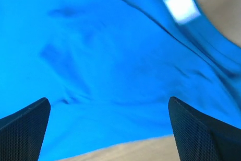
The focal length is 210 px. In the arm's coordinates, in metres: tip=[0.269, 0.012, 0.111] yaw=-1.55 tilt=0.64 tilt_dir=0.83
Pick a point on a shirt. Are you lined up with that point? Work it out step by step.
Shirt: at (104, 42)
Spot straight below the gripper: (151, 59)
Offset right in the picture: about -0.060 m
Offset up in the picture: about 0.010 m
Picture right, in the arm's axes = (cos(yaw), sin(yaw)) = (cos(-1.55), sin(-1.55)) = (0.021, -1.000)
Picture up, in the arm's axes = (-sin(yaw), cos(yaw)) = (1.000, 0.021)
Move = offset right * picture right + offset up * picture up = -0.060 * (0.021, -1.000) + 0.010 * (1.000, 0.021) = (0.009, 0.060) m
Goal = tip + move = (0.269, 0.012) + (0.009, 0.060) = (0.278, 0.072) m
Distance to move = sqrt(0.009^2 + 0.060^2) = 0.061 m
Lined up (within 0.02 m)? 0.061 >= 0.02, so no
